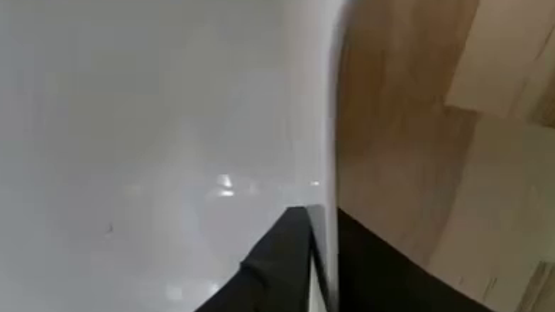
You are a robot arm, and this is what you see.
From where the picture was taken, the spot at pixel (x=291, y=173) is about 12.8 cm away.
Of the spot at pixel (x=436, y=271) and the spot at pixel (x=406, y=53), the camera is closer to the spot at pixel (x=406, y=53).
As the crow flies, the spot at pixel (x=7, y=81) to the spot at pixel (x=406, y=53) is 10.4 cm.
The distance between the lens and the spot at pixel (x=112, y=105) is 12.2 cm.
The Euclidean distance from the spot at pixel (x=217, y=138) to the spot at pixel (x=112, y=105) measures 2.9 cm.
